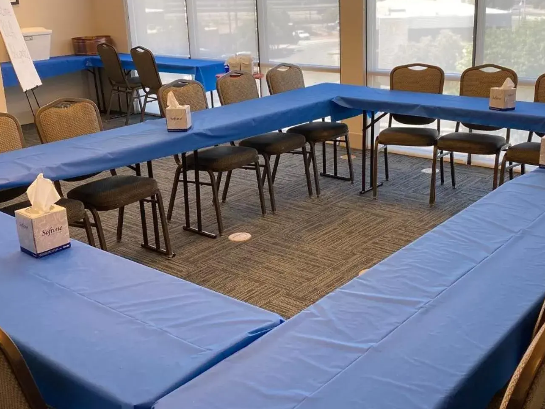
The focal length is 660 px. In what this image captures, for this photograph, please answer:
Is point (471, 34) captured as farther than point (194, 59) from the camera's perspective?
No

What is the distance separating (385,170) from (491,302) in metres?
3.69

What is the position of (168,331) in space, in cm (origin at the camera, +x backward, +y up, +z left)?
(-170, -32, 26)

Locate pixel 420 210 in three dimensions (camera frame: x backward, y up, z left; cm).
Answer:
(-462, -5, -105)

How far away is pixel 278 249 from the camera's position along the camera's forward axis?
13.4ft

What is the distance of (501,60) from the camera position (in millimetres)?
5390

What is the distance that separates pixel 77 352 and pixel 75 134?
2678 mm

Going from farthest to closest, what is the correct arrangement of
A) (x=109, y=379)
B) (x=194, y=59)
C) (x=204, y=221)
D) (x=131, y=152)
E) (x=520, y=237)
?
(x=194, y=59)
(x=204, y=221)
(x=131, y=152)
(x=520, y=237)
(x=109, y=379)

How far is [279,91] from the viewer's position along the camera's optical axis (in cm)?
534

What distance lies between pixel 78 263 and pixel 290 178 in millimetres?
3479

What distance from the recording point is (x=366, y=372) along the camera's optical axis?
1.48 meters

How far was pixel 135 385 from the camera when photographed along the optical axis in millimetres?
1475

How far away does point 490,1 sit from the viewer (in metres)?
5.33

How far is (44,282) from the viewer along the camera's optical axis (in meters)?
2.04

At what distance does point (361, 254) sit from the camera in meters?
3.94

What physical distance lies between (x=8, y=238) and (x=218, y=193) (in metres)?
2.63

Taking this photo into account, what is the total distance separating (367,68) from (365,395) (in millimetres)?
5094

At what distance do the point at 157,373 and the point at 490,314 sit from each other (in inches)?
33.6

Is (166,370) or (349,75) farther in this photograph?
(349,75)

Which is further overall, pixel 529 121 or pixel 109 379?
pixel 529 121

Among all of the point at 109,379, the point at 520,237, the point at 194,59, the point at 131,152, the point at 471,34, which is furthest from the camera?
the point at 194,59

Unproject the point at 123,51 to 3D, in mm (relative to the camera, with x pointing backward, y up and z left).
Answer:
(-8474, 1969, 1907)

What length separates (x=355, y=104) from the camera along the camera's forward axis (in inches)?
192
